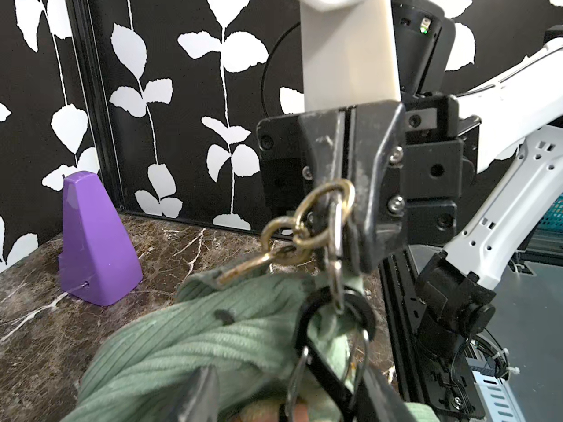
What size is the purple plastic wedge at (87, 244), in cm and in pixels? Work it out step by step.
Actual size ≈ 19.0 cm
Edge pixels: (63, 187), (112, 303)
Apparent size = √((112 − 63)² + (303 − 187)²) = 126 px
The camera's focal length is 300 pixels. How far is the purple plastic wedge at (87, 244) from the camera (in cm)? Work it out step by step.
Depth = focal length × actual size ÷ apparent size = 300 × 19.0 ÷ 126 = 45.2 cm
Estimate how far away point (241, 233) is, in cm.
77.3
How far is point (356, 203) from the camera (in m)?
0.085
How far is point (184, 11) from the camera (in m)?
0.614
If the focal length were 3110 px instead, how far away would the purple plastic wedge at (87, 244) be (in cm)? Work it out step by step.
Depth = focal length × actual size ÷ apparent size = 3110 × 19.0 ÷ 126 = 469.0 cm
